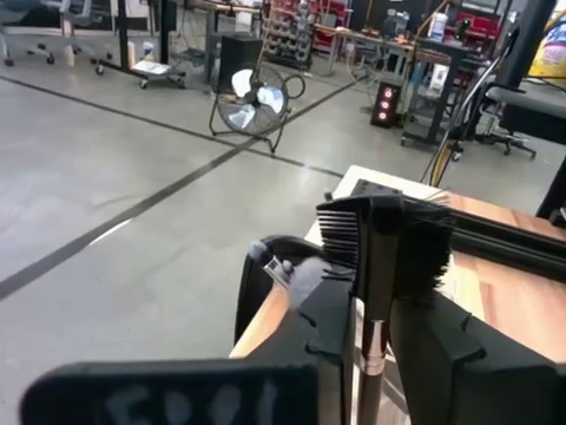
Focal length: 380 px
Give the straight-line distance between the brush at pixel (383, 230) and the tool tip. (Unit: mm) 30
